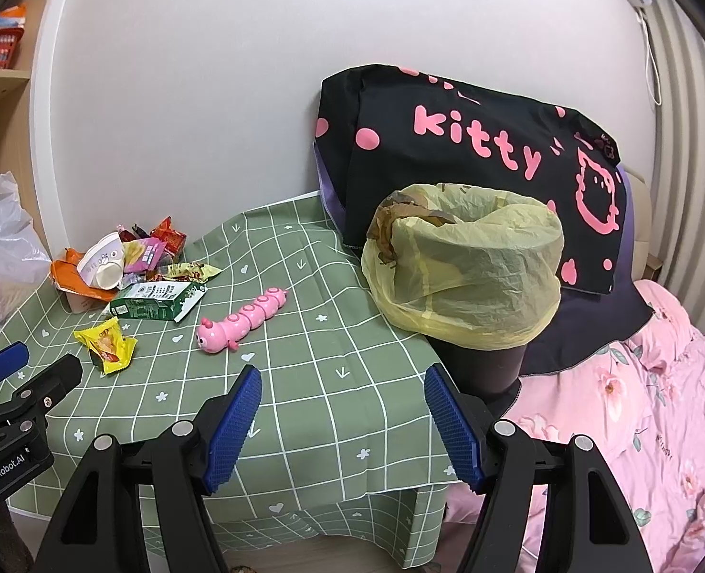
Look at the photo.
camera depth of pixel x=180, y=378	25.8cm
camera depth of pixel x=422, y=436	25.5cm
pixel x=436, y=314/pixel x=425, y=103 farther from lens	pixel x=425, y=103
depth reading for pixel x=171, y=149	40.8cm
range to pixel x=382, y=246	37.4cm
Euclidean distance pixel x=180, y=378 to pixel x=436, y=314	27.6cm
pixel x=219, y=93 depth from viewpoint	39.1cm
